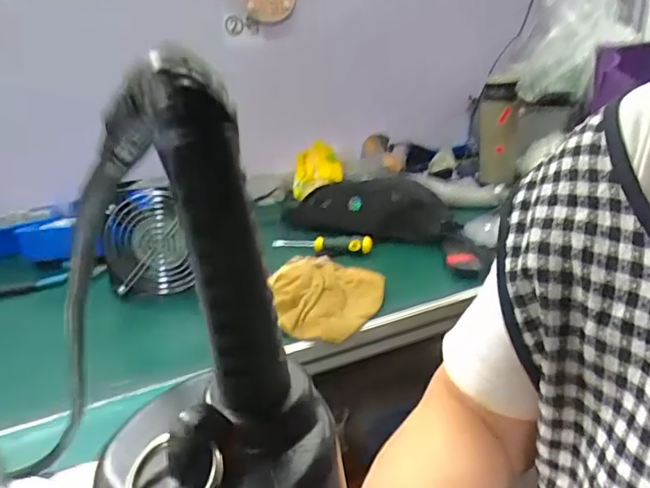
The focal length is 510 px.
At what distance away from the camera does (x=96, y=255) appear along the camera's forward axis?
82.1 cm

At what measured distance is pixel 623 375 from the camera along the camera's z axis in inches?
9.19

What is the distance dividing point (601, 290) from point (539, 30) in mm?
1010

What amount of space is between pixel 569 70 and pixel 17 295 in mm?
1030

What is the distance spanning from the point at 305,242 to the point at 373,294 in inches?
8.61

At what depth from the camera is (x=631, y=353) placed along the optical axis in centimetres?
22.8

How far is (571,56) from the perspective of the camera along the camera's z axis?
100.4cm

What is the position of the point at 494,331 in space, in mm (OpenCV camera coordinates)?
(98, 50, 295)

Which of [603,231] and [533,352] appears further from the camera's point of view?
[533,352]

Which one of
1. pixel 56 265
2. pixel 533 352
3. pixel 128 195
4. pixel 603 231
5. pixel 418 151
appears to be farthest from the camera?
pixel 418 151

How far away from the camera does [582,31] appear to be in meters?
0.98

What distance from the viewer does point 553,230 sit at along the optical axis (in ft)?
0.83

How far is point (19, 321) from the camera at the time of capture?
671 millimetres

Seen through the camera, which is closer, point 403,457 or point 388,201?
point 403,457

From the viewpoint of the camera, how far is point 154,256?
665mm

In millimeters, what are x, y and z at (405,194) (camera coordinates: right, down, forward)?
(133, -81, 850)

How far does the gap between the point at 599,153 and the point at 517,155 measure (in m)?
0.80

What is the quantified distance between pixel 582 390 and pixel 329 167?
0.83 meters

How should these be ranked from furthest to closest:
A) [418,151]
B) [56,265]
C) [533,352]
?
1. [418,151]
2. [56,265]
3. [533,352]

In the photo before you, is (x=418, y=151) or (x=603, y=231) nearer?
(x=603, y=231)

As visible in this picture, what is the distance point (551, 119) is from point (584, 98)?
8.0 cm

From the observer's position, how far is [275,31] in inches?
40.35

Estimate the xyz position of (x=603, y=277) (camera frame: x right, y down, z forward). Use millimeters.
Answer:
(127, 15, 234)
